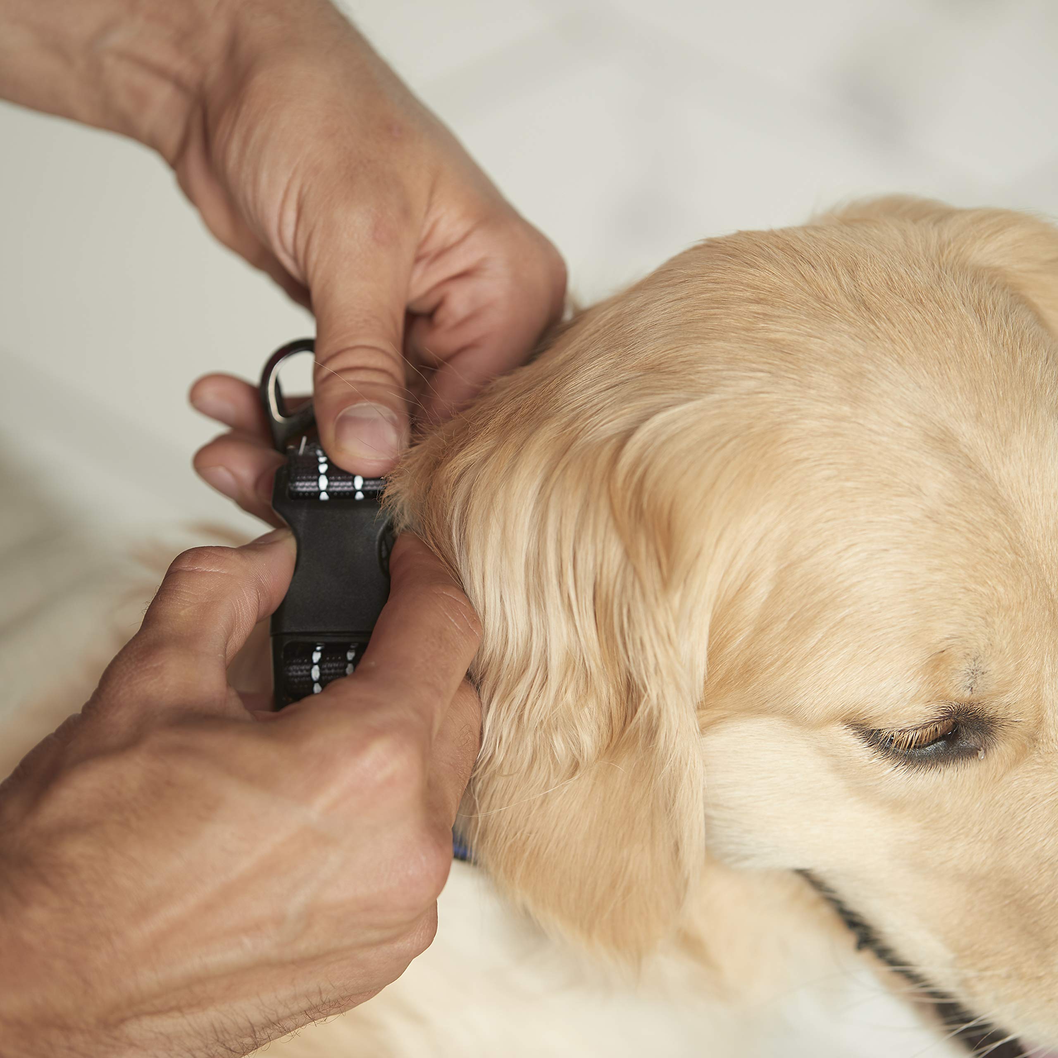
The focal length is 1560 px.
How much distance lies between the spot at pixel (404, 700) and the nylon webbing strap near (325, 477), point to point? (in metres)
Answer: 0.08 metres
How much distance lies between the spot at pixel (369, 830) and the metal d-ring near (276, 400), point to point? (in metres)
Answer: 0.14 metres
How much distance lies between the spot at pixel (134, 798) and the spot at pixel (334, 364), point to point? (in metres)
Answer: 0.14 metres
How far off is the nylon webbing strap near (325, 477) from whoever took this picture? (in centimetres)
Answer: 39 centimetres
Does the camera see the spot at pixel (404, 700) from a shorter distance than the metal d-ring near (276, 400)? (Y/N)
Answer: Y
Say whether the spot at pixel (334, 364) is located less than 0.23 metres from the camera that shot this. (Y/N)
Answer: N
